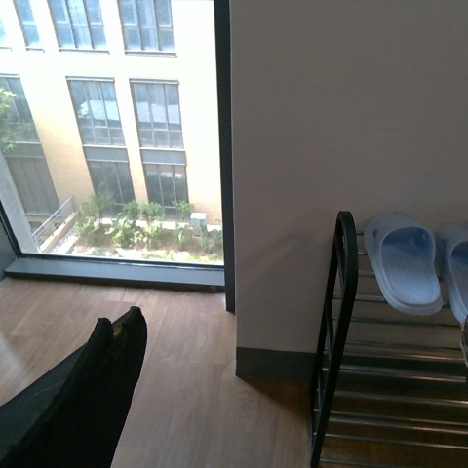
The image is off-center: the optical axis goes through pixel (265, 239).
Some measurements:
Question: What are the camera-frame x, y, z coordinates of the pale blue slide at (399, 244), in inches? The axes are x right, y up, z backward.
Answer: [7.8, -0.3, -22.9]

